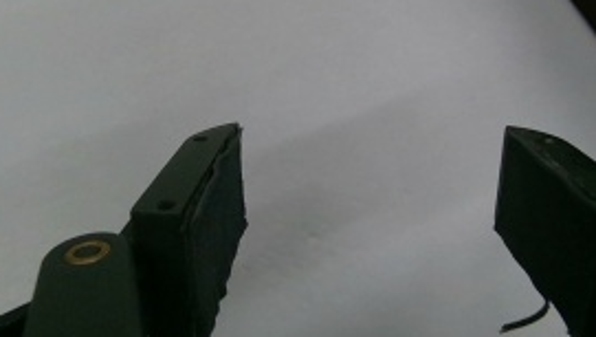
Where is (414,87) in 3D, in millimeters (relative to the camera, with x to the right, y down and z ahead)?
(37, -26, 146)

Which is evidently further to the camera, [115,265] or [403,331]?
[403,331]

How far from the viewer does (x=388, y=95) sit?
0.477 feet

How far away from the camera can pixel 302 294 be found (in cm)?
13.3

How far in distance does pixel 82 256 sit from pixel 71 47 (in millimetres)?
101

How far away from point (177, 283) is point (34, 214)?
3.32 inches

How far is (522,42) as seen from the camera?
0.492ft

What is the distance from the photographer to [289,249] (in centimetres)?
13.5

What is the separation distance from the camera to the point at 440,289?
133 mm

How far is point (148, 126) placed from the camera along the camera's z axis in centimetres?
14.2

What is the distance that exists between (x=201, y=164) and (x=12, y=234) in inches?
3.19

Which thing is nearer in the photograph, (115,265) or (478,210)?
(115,265)

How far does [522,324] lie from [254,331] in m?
0.074

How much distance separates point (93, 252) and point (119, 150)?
0.250 feet

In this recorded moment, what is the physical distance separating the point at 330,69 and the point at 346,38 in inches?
0.47

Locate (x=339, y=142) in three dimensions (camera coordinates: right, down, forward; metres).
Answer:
(0.013, -0.008, 0.142)

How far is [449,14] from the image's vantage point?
0.152m

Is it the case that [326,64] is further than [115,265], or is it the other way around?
[326,64]

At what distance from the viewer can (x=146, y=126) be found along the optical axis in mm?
142

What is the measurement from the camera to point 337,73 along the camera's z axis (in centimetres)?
14.7

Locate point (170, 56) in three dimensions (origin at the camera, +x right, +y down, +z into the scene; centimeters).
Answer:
(-3.9, -3.5, 14.7)
